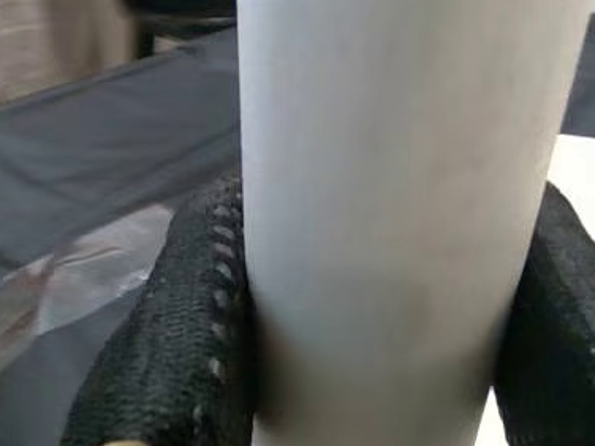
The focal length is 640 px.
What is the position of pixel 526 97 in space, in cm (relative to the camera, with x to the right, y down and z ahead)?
(2.0, -1.1, 5.6)

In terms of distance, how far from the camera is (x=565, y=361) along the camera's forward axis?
6.3cm

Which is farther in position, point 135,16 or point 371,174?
point 135,16

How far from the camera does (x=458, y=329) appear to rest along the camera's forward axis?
6.7 centimetres

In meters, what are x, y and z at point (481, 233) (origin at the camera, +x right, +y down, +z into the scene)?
(0.018, 0.001, 0.060)

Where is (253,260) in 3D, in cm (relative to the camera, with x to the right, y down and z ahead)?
(-0.5, 0.4, 6.9)

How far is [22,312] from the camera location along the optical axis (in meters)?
0.338

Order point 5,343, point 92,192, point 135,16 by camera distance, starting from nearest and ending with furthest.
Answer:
point 5,343 < point 92,192 < point 135,16

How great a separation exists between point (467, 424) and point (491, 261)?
28mm

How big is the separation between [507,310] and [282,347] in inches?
1.00

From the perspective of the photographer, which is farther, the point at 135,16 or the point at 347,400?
the point at 135,16

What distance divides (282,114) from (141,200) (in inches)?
15.19

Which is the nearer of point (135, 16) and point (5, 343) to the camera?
point (5, 343)

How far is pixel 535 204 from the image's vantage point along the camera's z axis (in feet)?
0.209

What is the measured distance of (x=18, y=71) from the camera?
37.39 inches

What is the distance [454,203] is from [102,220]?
1.236 ft

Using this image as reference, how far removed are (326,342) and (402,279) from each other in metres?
0.012

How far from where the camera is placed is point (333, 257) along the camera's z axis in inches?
2.41

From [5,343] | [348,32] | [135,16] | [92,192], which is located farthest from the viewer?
[135,16]

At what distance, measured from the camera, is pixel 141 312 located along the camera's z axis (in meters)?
0.066

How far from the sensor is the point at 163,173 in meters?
0.460

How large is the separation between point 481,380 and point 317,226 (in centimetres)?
3.1

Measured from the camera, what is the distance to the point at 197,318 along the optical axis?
63 mm
